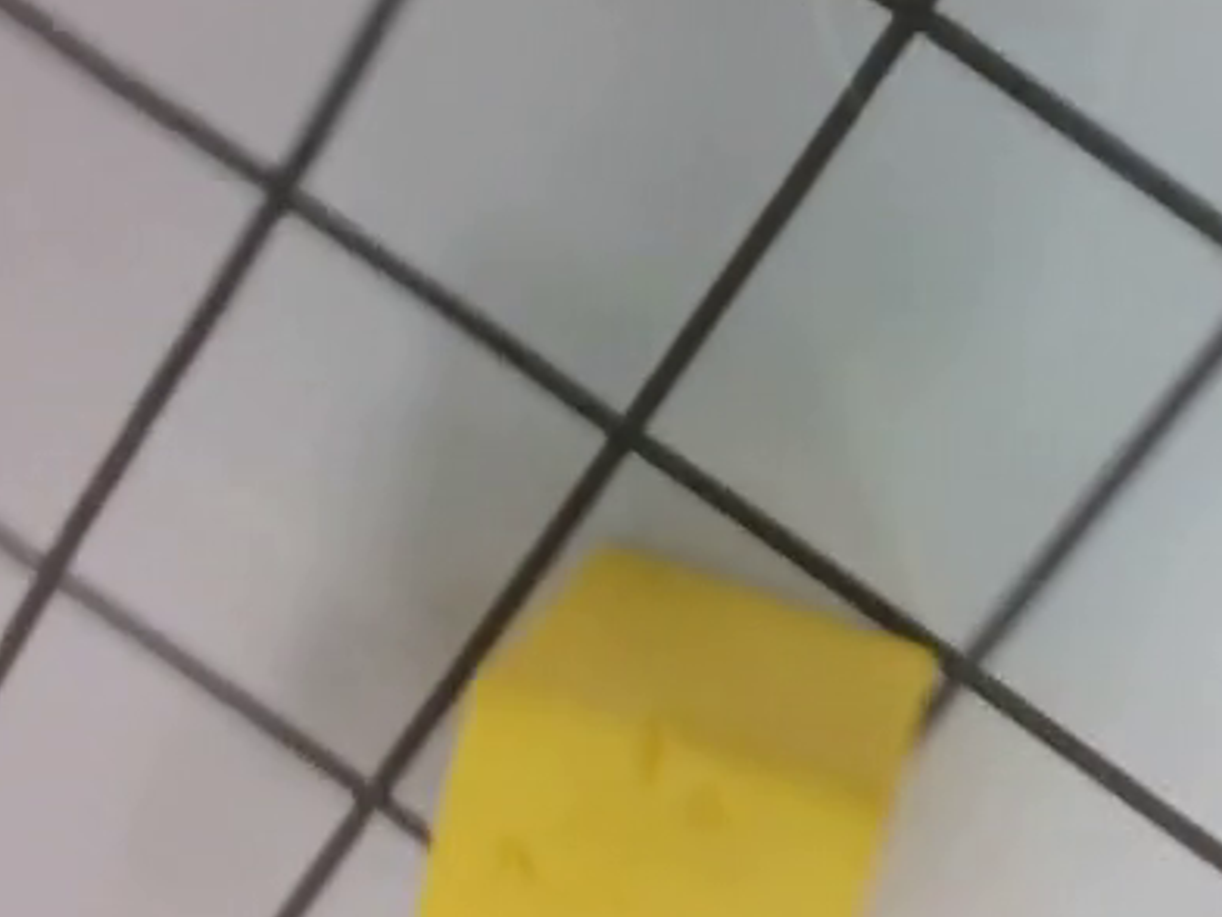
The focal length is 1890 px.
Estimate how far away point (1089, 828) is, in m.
0.19
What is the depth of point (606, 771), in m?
0.16
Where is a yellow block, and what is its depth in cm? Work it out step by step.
Location: (662, 834)
Edges: (449, 774), (865, 898)
Apparent size = √((865 − 449)² + (898 − 774)²) = 434 px
True size ≈ 3.7 cm
Distance from the camera = focal length × true size ÷ apparent size = 1890 × 3.7 ÷ 434 = 16.1 cm
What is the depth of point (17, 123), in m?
0.20
